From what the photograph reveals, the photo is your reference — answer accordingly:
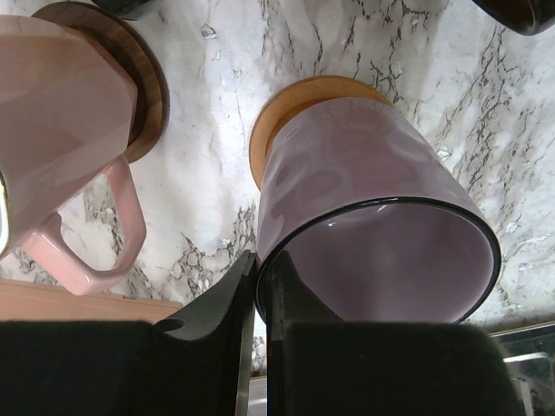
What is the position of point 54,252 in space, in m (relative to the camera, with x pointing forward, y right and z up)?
(0.131, -0.082, -0.017)

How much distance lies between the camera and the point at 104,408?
2.9 cm

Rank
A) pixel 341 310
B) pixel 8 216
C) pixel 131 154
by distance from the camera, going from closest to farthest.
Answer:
1. pixel 8 216
2. pixel 341 310
3. pixel 131 154

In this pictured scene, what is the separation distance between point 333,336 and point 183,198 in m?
0.216

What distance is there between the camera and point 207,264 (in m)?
0.261

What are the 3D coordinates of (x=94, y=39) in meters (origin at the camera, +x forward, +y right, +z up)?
(0.179, -0.092, 0.085)

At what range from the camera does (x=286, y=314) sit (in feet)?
0.261

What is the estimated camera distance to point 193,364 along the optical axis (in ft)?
0.147

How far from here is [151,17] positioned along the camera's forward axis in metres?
0.188

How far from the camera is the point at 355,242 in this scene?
0.187 metres

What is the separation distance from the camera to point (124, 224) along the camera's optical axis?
0.171 metres

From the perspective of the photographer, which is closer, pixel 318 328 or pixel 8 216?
pixel 318 328

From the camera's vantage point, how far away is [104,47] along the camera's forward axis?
19.0 cm

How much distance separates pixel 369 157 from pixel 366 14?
0.096 meters

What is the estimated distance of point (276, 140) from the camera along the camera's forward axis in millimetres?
172

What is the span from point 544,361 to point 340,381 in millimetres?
323

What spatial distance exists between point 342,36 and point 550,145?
0.423ft

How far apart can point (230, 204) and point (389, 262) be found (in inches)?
4.31

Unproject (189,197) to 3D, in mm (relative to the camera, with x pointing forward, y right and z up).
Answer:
(236, -58, 7)

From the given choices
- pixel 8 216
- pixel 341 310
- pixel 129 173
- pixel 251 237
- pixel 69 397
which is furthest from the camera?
pixel 251 237

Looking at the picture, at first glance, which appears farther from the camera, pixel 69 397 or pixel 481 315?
pixel 481 315

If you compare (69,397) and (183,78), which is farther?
(183,78)

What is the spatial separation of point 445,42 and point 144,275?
0.819ft
